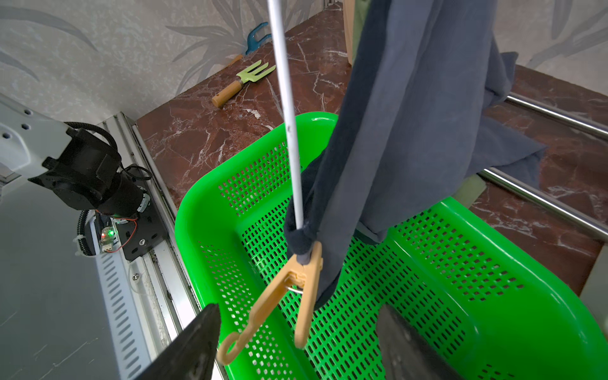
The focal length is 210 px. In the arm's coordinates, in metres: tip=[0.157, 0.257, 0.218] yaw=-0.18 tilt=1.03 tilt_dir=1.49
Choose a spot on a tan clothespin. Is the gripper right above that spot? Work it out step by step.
Tan clothespin: at (298, 275)
Spot straight below the gripper: (302, 315)
Offset right in the picture ≈ -0.003 m
Offset up in the picture ≈ 0.020 m
Picture right, in the arm's axes = (cos(yaw), sin(yaw)) = (cos(-0.18), sin(-0.18)) = (0.984, -0.179)
Picture up, in the arm's axes = (-sin(yaw), cos(yaw)) = (0.179, 0.984)
Move = offset right × picture right + offset up × picture up = -0.003 × (0.984, -0.179) + 0.020 × (0.179, 0.984) = (0.001, 0.020) m
Goal = tip + move = (0.157, 0.257) + (0.001, 0.020) = (0.158, 0.277) m
Length of the move = √(0.001² + 0.020²) = 0.02002 m
Lined up (within 0.02 m)? 0.02002 ≥ 0.02, so no
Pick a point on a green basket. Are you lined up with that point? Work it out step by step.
Green basket: at (499, 315)
Spot straight below the gripper: (302, 315)
Offset right in the picture ≈ 0.182 m
Offset up in the picture ≈ 0.010 m
Picture right, in the arm's axes = (cos(yaw), sin(yaw)) = (cos(-0.18), sin(-0.18)) = (0.984, -0.179)
Picture up, in the arm's axes = (-sin(yaw), cos(yaw)) = (0.179, 0.984)
Move = offset right × picture right + offset up × picture up = 0.182 × (0.984, -0.179) + 0.010 × (0.179, 0.984) = (0.181, -0.023) m
Goal = tip + move = (0.157, 0.257) + (0.181, -0.023) = (0.338, 0.234) m
Length of the move = √(0.181² + (-0.023)²) = 0.182 m
Lined up (within 0.02 m)? 0.182 ≥ 0.02, so no
